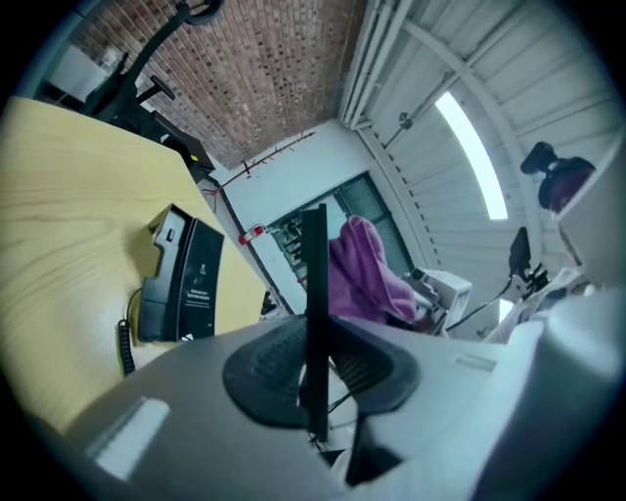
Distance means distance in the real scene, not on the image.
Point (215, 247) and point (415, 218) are 2.7 m apart.
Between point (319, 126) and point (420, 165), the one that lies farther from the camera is point (319, 126).
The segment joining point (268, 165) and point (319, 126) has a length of 1.1 m.
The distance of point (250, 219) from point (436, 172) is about 2.7 m.
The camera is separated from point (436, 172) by 1.4 m.
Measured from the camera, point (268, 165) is 2.2 m away.
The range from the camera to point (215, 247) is 0.2 m.
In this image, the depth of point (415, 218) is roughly 2.1 m.
